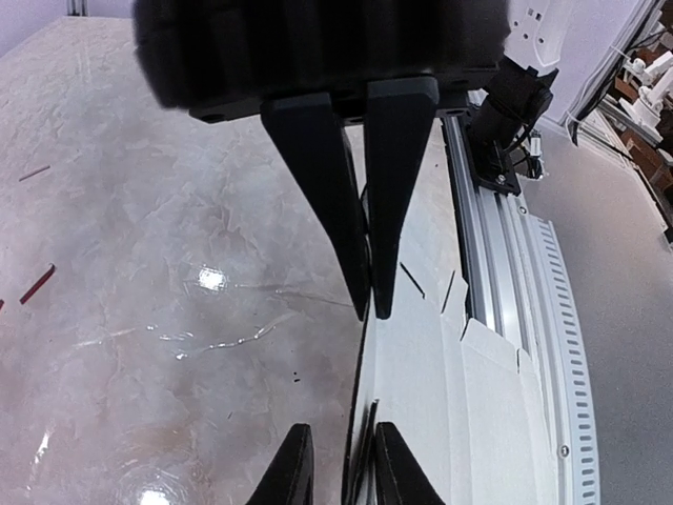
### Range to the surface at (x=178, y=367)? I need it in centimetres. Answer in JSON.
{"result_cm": 22.1}

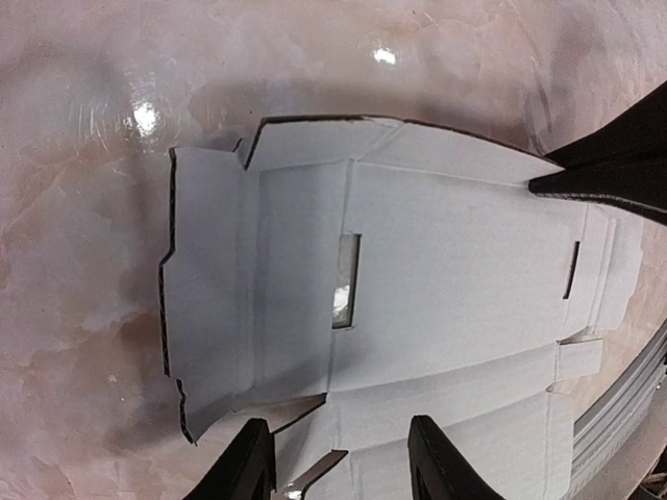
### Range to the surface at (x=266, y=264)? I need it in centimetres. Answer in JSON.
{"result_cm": 9.9}

